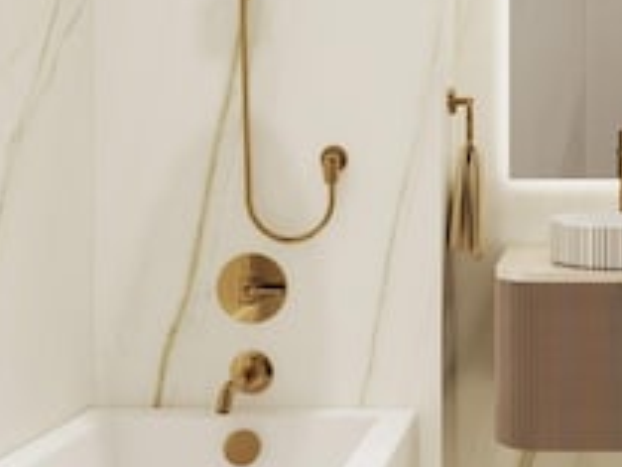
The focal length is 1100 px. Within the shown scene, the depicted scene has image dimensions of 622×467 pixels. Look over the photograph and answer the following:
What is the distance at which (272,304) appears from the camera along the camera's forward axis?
7.16 feet

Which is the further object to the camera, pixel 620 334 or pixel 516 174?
pixel 516 174

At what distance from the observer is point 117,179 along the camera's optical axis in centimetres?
227

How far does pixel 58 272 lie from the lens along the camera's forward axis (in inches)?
84.4

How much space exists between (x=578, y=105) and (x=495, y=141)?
7.8 inches

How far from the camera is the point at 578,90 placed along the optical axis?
230 cm

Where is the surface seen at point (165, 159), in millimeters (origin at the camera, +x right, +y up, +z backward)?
(-271, 148, -2243)

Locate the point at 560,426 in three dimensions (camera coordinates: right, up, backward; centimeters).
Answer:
(42, -33, -183)

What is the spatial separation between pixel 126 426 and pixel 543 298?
0.85m

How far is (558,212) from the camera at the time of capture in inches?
91.3

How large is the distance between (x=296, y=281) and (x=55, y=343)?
0.43 meters

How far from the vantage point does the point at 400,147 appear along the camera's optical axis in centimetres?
211

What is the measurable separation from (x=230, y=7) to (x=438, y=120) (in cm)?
46

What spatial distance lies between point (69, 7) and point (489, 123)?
0.86 meters

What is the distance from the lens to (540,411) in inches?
72.7

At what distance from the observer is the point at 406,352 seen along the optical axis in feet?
6.99

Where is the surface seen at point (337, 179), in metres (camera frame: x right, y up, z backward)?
(0.05, 0.10, -2.13)

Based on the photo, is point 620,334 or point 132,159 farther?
point 132,159

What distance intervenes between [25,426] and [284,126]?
2.25ft

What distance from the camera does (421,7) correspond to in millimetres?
2083
